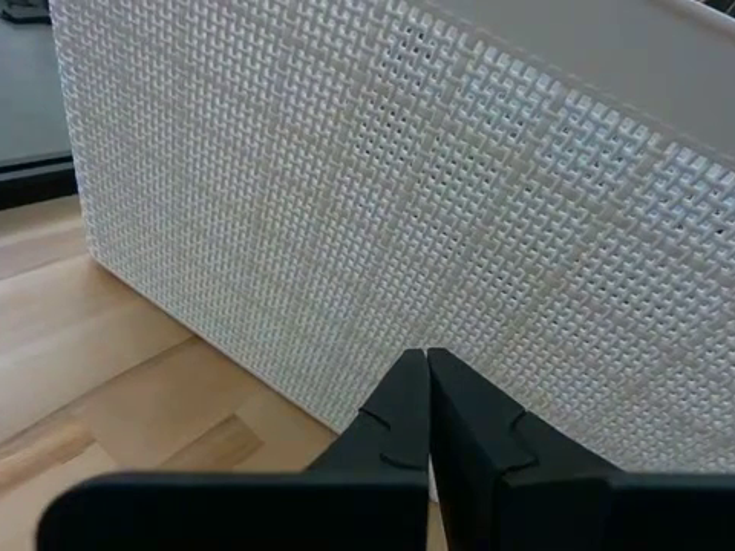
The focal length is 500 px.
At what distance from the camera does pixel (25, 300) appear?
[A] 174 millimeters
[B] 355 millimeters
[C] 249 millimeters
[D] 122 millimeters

[C] 249 millimeters

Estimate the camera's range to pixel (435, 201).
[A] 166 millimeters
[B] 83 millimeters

[A] 166 millimeters

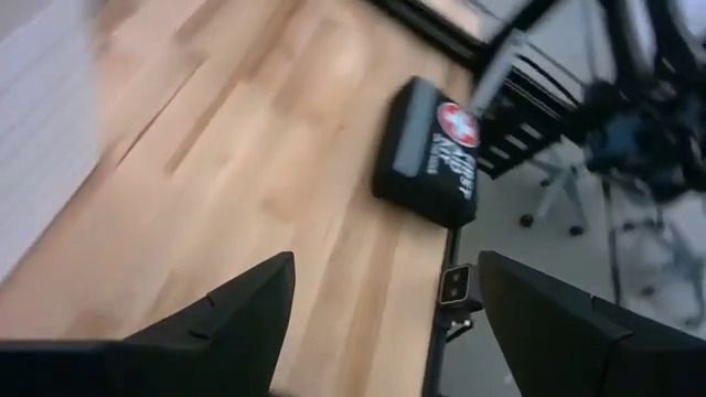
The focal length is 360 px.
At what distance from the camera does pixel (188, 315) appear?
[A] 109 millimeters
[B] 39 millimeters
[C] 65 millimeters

[C] 65 millimeters

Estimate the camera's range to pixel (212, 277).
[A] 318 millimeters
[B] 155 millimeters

[A] 318 millimeters

